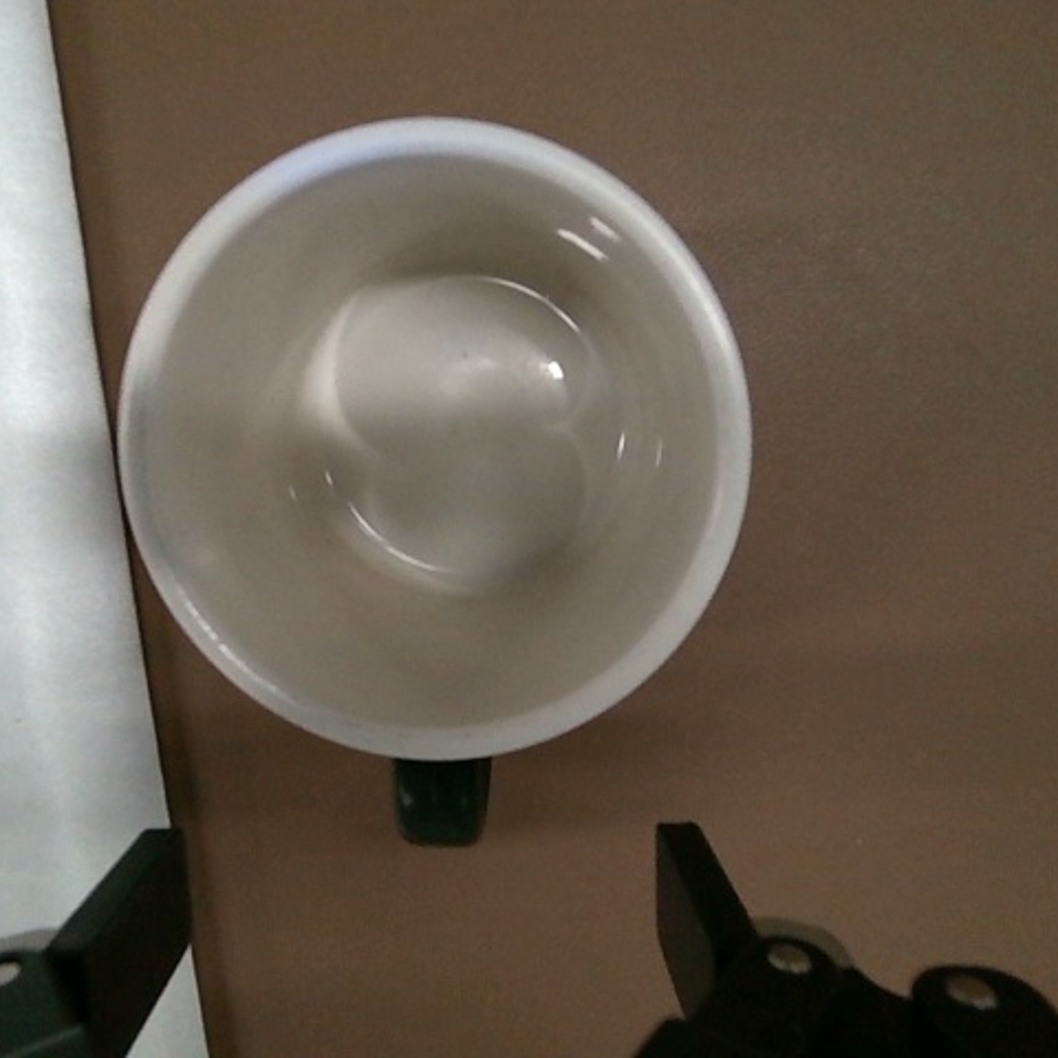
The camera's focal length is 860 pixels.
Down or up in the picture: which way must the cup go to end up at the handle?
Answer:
Down
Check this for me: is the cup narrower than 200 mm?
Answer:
Yes
